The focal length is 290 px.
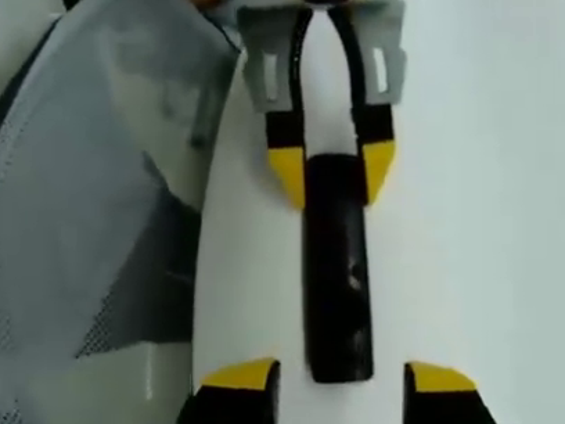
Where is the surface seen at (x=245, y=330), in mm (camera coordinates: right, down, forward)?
(-26, 78, 182)

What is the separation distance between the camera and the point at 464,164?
0.200 m

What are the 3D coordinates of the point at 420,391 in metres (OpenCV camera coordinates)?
(0.039, 0.054, 0.069)

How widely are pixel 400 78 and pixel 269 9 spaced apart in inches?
3.32

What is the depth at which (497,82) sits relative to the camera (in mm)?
229

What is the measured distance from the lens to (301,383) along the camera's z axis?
6.47 inches

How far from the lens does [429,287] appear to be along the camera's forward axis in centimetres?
17.2

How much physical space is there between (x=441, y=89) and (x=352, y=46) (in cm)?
14.2

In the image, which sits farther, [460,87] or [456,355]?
[460,87]

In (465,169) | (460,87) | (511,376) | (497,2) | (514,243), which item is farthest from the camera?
(497,2)

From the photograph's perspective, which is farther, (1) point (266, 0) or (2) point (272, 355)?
(2) point (272, 355)

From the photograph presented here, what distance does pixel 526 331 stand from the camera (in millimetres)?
144

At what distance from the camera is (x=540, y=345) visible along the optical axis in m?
0.136

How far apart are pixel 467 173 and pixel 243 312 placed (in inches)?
7.81

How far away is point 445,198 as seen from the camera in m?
0.193

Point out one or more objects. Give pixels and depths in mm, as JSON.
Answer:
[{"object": "remote", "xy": [335, 268], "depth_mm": 173}]

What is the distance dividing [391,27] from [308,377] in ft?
0.707

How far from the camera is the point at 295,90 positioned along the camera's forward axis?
6.41 inches
